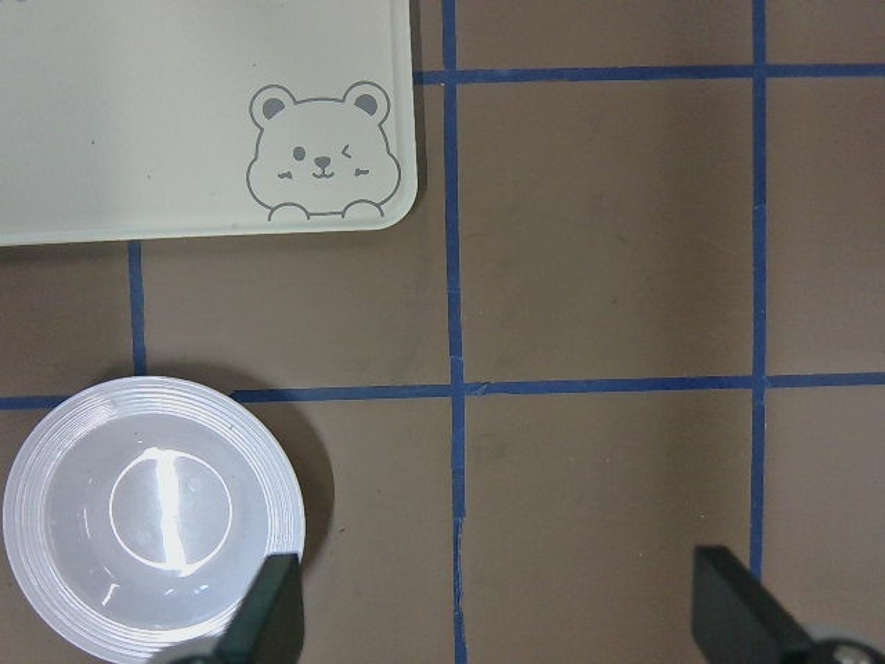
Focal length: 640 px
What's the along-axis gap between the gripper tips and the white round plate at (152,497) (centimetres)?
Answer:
33.3
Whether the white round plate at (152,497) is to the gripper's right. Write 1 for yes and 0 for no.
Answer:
0
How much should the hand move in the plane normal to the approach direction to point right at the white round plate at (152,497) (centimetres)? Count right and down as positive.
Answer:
[-24.3, 10.9]
